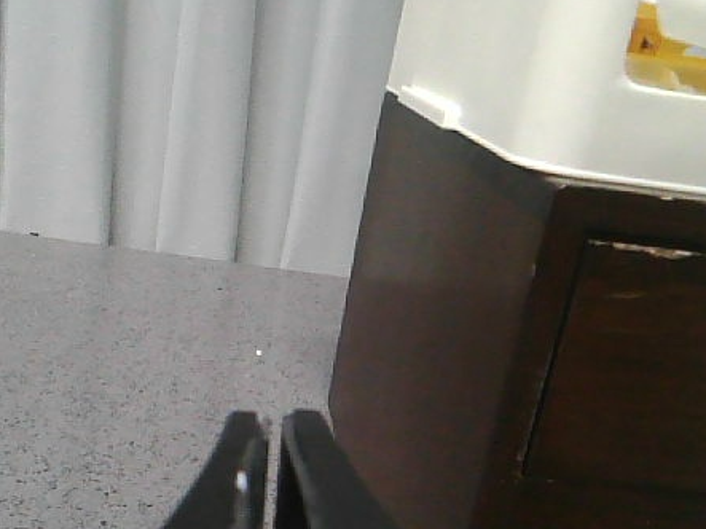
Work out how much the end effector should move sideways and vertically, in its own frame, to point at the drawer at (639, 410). 11.1 centimeters right, 5.9 centimeters down
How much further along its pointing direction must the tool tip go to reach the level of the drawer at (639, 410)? around 10.8 centimeters
